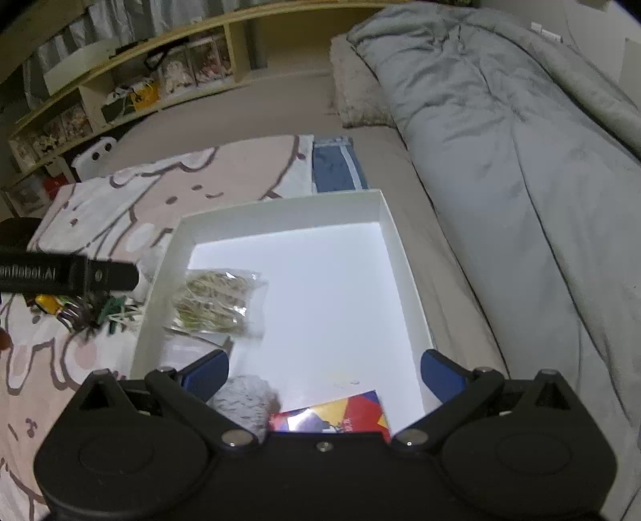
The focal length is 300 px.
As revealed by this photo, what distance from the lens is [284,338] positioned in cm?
29.1

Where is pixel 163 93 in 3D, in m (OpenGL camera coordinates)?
(-0.677, 0.762, -0.919)

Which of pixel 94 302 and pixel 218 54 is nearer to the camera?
pixel 94 302

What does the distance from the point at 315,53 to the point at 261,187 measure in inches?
38.19

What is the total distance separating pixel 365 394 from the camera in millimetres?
232

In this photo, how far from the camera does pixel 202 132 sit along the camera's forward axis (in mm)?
689

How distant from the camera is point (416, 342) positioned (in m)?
0.259

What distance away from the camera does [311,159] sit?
0.495 meters

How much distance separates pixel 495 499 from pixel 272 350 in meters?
0.265

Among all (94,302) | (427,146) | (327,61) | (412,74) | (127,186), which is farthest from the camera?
(327,61)

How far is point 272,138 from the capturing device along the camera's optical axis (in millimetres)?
546

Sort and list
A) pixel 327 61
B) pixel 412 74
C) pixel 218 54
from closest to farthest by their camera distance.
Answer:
1. pixel 412 74
2. pixel 218 54
3. pixel 327 61

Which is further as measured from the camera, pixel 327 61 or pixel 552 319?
pixel 327 61

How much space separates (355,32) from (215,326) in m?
0.737

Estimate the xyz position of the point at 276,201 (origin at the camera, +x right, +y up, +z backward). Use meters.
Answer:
(-0.064, 0.096, -0.361)

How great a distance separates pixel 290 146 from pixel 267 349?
0.397 meters

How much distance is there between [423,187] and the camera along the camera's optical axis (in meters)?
0.476

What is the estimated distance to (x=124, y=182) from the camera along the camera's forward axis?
0.538 m

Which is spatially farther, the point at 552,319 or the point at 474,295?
the point at 474,295

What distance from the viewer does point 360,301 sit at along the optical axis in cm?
31.3

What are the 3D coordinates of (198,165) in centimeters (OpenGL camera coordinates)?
(-26.3, 23.1, -53.8)

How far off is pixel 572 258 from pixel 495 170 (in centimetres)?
16.6

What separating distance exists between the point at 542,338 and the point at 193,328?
13.52 inches
